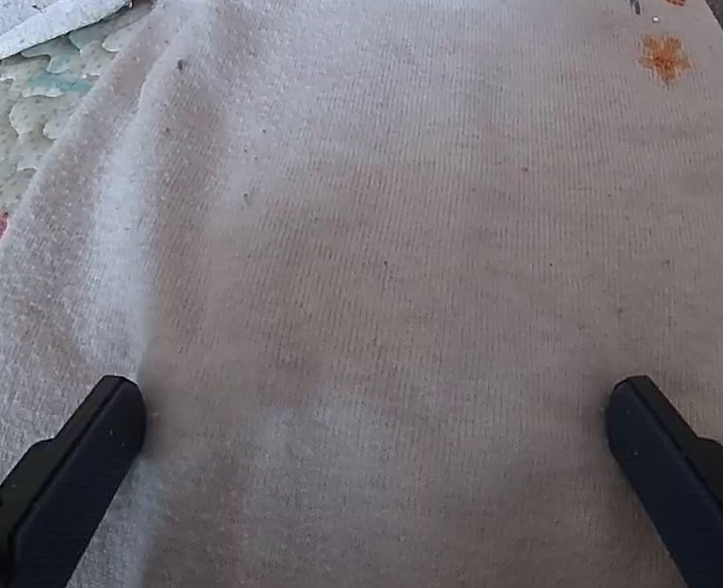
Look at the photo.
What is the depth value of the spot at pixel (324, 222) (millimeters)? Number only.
128
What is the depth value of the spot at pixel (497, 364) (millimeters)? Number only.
110
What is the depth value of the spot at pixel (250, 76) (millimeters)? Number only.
154
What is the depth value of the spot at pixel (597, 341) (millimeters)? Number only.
109
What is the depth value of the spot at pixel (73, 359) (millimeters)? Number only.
120
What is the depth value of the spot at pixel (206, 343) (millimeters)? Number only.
117
